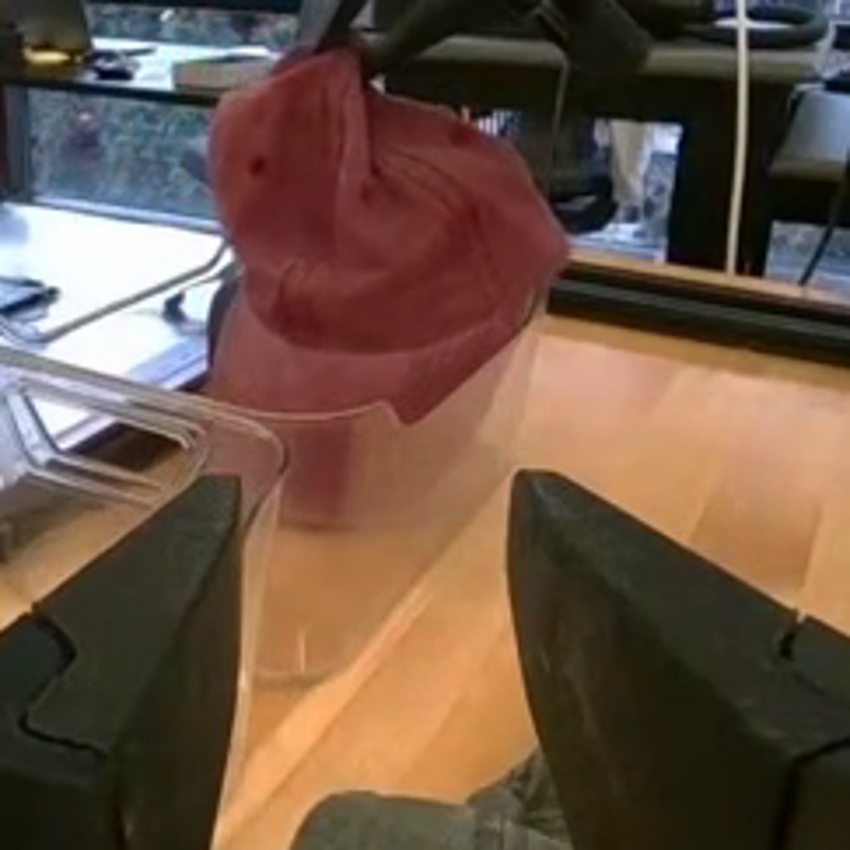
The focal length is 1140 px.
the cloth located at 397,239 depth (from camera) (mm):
454
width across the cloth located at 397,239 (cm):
14
